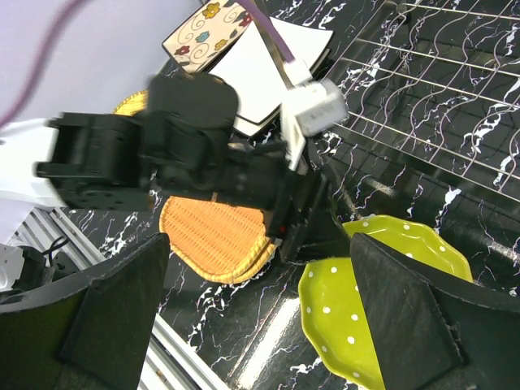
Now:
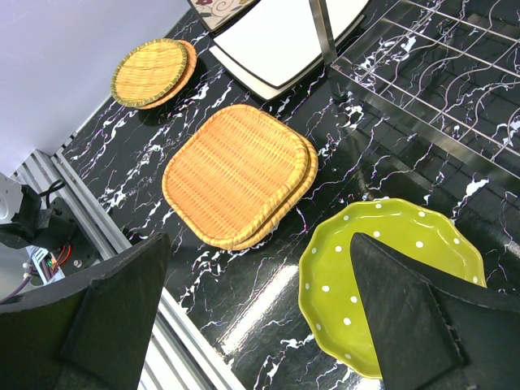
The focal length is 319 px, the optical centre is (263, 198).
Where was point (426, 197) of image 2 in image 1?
[409, 210]
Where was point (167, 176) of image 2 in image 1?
[164, 219]
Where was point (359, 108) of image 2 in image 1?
[336, 134]
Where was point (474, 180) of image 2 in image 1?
[450, 189]
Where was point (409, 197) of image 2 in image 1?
[393, 213]
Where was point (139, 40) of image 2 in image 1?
[124, 92]
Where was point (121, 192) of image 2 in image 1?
[121, 239]
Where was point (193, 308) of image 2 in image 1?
[202, 345]
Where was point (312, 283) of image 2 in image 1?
[313, 307]
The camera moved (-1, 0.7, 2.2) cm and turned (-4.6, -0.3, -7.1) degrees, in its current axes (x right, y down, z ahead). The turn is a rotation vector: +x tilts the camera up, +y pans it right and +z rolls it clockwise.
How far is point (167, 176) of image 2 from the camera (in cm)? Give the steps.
In image 1: (164, 219)
Lens distortion: small
Without the rotation = (164, 219) rotated by (4.6, 0.3, 7.1) degrees = (166, 181)
Disparity in y = 181 - 176 = 5 px, too small to triangulate
Depth ≈ 50.5 cm
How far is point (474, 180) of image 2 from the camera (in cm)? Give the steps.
In image 1: (450, 189)
Lens distortion: small
Without the rotation = (450, 189) rotated by (4.6, 0.3, 7.1) degrees = (454, 187)
Disparity in x = 454 - 474 = -20 px
Pixels from centre = 454 - 263 = 191 px
Depth = (focal length × move right - pixels from centre × move ahead) / disparity = (319 × (-1) - 191 × 2.2) / (-20) = (-319 - 420.2) / (-20) = -739.2 / (-20) = 37.0 cm
